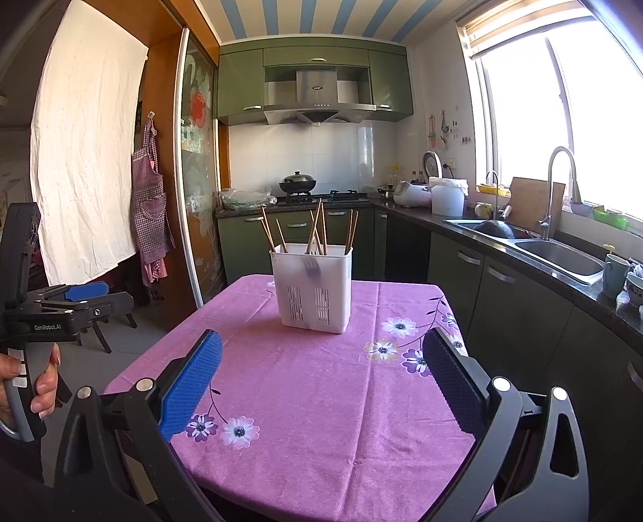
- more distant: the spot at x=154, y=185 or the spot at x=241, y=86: the spot at x=241, y=86
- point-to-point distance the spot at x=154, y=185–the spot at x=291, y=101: 1.61 m
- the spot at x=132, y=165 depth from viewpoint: 1.09 m
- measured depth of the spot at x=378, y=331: 0.46 m
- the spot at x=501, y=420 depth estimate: 0.05 m
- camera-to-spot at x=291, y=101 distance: 2.05 m
